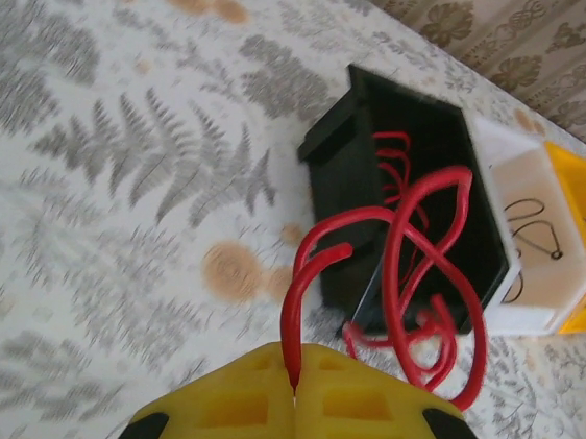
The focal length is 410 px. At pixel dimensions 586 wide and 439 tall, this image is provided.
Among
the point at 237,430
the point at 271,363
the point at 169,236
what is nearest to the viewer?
the point at 237,430

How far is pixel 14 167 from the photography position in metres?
0.218

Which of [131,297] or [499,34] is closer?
[131,297]

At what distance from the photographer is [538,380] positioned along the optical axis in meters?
0.381

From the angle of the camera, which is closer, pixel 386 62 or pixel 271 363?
pixel 271 363

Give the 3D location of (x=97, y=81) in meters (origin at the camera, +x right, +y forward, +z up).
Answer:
(-0.129, 0.263, 0.091)

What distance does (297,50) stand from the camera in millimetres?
384

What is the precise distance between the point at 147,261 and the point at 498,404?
30.8cm

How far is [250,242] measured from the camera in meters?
0.278

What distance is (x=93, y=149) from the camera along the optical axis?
9.64 inches

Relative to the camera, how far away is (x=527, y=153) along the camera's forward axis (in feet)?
1.310

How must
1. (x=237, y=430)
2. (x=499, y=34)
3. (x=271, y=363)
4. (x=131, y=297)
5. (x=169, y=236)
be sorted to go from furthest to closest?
(x=499, y=34) > (x=169, y=236) > (x=131, y=297) > (x=271, y=363) > (x=237, y=430)

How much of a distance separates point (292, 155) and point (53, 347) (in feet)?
0.690

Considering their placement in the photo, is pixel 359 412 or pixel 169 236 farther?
pixel 169 236

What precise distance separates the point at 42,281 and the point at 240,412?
0.582 feet

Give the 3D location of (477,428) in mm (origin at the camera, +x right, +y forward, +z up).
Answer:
(145, 319, -164)

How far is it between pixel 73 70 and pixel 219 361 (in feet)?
0.676

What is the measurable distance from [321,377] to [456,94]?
520 mm

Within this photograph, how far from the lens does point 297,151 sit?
1.093ft

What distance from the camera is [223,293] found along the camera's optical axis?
0.253m

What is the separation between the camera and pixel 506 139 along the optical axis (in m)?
0.377

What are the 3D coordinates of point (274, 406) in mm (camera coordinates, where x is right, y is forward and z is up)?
(-3, 66, -30)

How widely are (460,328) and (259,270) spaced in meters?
0.155
